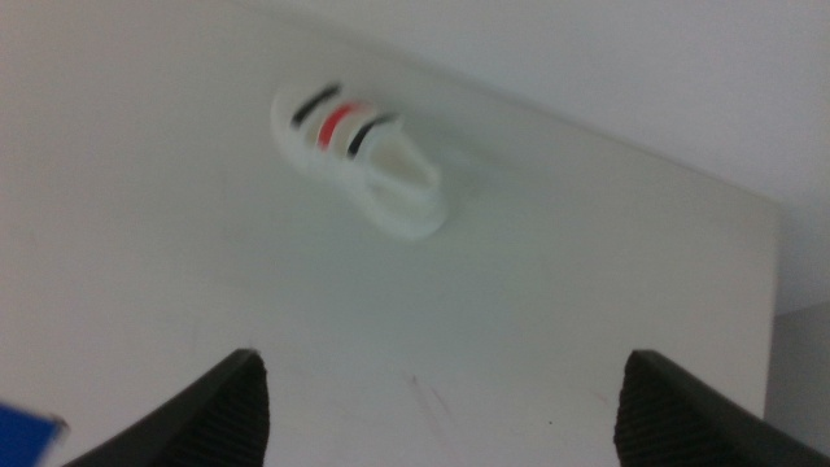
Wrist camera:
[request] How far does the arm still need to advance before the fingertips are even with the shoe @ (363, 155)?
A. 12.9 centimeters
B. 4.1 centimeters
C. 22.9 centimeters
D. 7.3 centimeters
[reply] C
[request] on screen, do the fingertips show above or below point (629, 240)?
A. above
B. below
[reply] B
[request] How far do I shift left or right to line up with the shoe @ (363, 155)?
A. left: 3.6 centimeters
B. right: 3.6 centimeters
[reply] A
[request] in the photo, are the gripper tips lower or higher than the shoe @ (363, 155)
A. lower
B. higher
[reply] A
